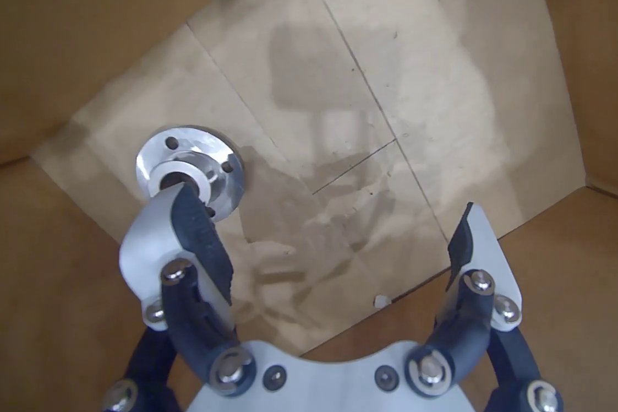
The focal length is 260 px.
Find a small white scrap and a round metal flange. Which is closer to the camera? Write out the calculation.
Small white scrap: at (381, 301), depth ≈ 20.1 cm
Round metal flange: at (189, 163), depth ≈ 12.6 cm
Comparison: 12.6 < 20.1
Closer to the camera: round metal flange
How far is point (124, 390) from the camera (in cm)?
6.1
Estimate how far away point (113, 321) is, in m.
0.123
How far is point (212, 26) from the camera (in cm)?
12.4
